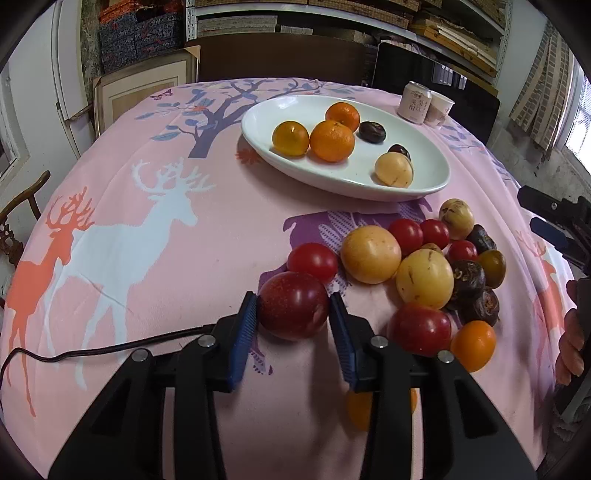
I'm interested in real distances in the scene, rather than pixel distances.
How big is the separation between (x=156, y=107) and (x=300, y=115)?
0.997 ft

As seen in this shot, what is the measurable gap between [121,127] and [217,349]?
1.387 feet

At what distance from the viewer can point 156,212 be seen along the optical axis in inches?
6.77

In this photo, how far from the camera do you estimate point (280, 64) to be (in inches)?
33.05

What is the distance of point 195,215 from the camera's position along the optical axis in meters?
0.177

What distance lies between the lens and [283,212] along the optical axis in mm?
189

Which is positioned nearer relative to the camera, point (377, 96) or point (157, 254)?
point (157, 254)

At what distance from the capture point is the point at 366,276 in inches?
5.61

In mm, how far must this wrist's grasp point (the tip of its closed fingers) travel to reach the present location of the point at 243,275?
40

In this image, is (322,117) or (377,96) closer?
(322,117)

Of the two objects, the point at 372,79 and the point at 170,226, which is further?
the point at 372,79

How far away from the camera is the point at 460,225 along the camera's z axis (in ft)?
0.550

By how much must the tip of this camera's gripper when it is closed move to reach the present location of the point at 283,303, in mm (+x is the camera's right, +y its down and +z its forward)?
(-4, -7, -28)

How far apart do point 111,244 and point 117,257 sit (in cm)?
1.8

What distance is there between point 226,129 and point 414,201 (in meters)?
0.255

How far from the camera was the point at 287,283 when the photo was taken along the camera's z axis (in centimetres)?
10.8

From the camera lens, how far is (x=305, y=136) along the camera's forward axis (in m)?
0.210

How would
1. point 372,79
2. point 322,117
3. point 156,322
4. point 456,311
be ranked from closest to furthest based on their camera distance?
point 156,322
point 456,311
point 322,117
point 372,79

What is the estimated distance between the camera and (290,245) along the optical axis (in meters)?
0.170

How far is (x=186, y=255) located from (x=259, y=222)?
0.063 m

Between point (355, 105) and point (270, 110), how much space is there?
0.489ft

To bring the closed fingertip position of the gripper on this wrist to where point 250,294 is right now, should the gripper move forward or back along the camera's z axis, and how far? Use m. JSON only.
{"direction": "back", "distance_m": 0.018}

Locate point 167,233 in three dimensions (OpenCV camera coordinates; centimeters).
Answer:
(-9.9, -0.8, 16.2)

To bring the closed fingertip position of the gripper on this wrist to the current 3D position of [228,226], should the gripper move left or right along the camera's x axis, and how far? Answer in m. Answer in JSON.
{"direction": "left", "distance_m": 0.050}

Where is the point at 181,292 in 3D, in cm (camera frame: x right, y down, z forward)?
(-7.3, 3.2, 13.5)

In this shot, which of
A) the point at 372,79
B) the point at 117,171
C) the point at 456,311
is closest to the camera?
the point at 456,311

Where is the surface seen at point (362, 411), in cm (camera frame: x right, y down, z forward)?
(3.4, 8.0, 8.3)
